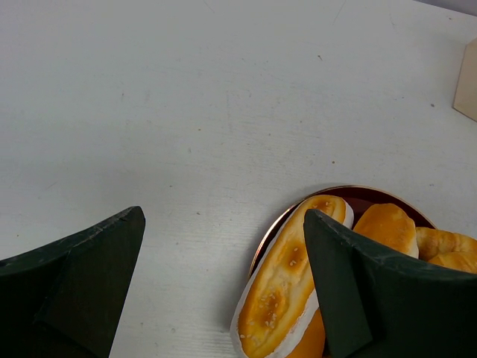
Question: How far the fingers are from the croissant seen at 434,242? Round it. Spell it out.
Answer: thirty-three centimetres

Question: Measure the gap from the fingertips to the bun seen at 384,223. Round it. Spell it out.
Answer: twenty-four centimetres

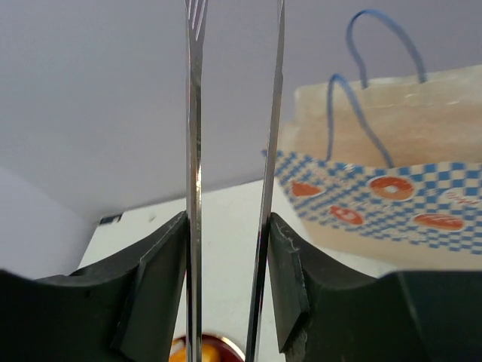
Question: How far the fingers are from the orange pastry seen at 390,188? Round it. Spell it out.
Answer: twenty-six centimetres

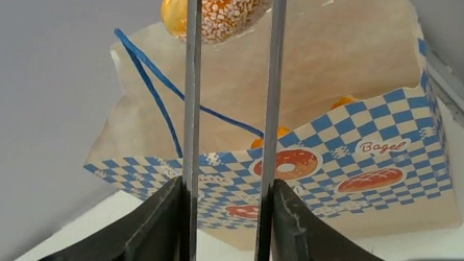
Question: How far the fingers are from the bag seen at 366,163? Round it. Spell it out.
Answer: eighteen centimetres

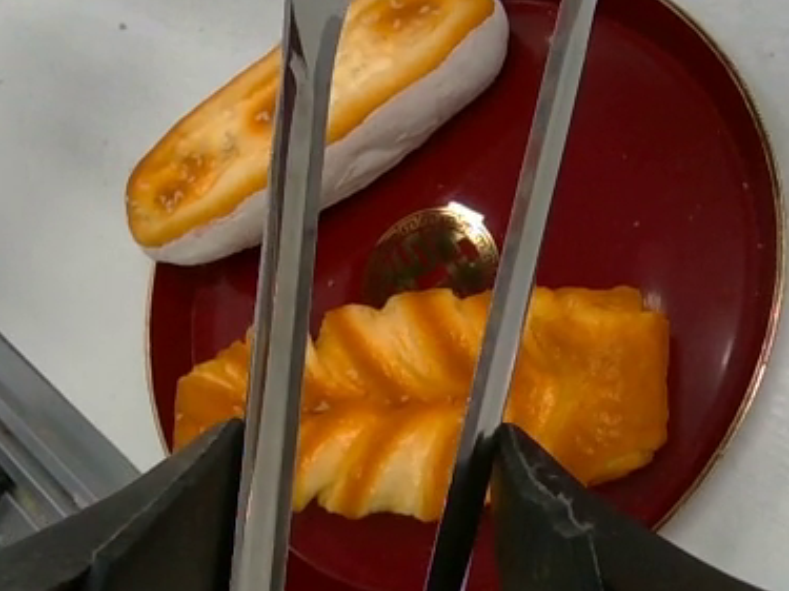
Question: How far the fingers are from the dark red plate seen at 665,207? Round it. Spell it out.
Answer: twenty-three centimetres

